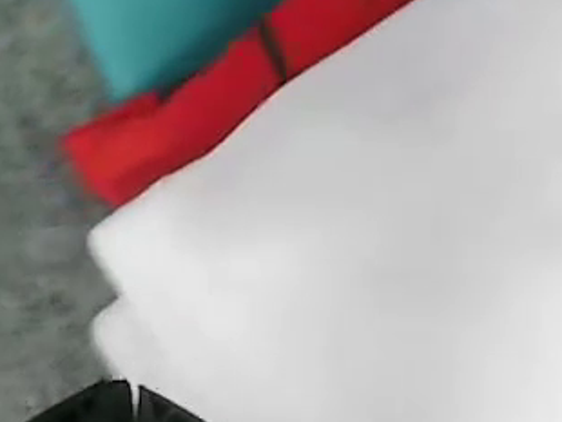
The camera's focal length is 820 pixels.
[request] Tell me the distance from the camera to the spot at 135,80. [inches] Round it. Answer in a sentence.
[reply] The z-distance from the camera to the spot at 135,80 is 7 inches.
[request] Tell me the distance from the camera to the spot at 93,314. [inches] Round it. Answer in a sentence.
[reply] The z-distance from the camera to the spot at 93,314 is 9 inches.
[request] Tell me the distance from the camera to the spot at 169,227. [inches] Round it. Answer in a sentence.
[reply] The z-distance from the camera to the spot at 169,227 is 6 inches.
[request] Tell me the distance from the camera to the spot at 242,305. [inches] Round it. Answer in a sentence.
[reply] The z-distance from the camera to the spot at 242,305 is 6 inches.
